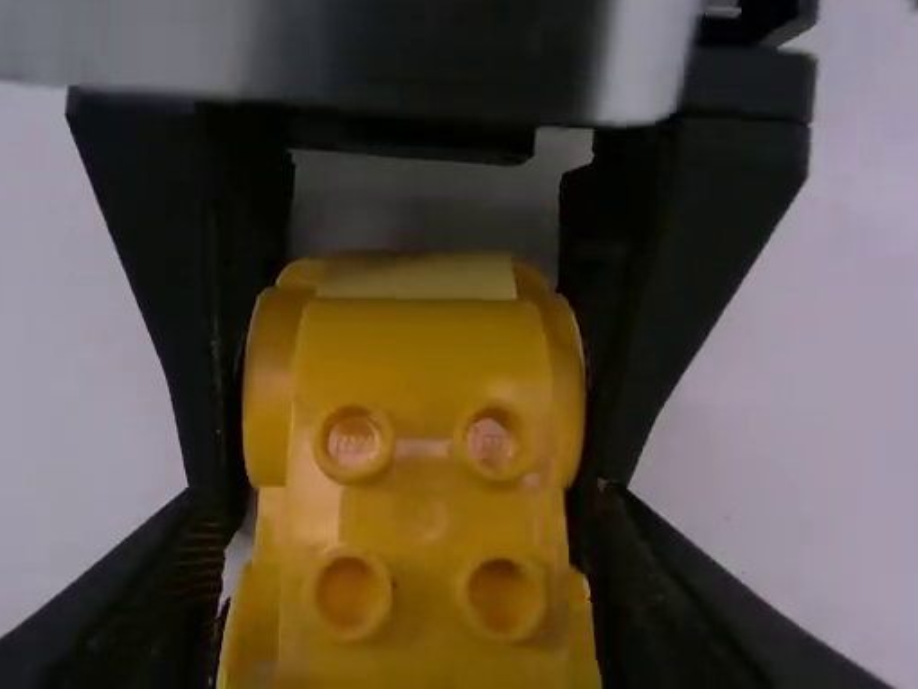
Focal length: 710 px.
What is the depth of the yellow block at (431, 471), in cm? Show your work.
Actual size ~ 4.5 cm
Edges: (249, 471), (575, 471)
Size in the image = 575 - 249 = 326 px
Depth = focal length * actual size / size in the image = 710 * 4.5 / 326 = 9.8 cm
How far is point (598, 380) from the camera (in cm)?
10.9
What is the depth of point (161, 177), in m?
0.09
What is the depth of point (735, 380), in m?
0.15
